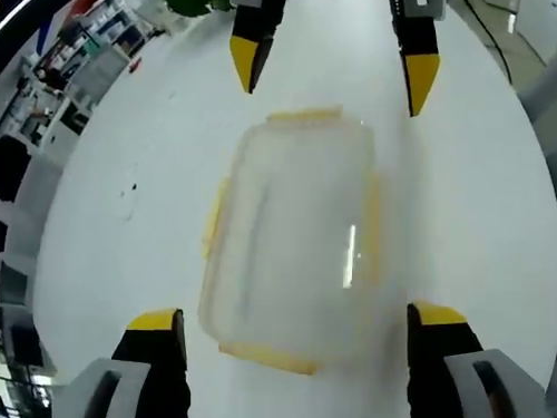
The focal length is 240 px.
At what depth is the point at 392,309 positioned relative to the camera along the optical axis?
16.5 centimetres

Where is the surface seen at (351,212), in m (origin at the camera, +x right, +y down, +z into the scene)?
(0.066, 0.003, 0.208)

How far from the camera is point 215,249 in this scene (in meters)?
0.240

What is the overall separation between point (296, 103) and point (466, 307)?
0.961 ft

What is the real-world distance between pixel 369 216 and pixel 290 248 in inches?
3.03

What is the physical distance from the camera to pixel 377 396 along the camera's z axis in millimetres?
139

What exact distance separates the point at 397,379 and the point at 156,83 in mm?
695

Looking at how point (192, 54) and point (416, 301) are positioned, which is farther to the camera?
point (192, 54)

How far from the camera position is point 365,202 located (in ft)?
0.677

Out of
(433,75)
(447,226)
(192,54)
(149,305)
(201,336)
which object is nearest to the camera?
(433,75)

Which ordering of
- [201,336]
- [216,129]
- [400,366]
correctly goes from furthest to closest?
[216,129]
[201,336]
[400,366]

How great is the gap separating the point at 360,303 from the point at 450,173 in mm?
152

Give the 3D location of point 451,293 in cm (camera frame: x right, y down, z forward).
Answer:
(14.4, 7.4, 15.0)

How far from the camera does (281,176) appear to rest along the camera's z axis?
246mm

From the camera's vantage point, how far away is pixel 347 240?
199 mm

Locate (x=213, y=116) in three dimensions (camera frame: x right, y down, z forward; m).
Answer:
(-0.099, -0.136, 0.325)

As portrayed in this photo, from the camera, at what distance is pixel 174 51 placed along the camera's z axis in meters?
0.539

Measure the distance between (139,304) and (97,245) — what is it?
0.170 meters

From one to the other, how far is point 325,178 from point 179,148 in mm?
224

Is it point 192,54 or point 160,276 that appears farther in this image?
point 192,54

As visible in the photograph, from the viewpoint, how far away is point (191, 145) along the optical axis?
1.036ft

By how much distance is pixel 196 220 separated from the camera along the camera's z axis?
0.262m

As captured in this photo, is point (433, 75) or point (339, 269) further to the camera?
point (339, 269)
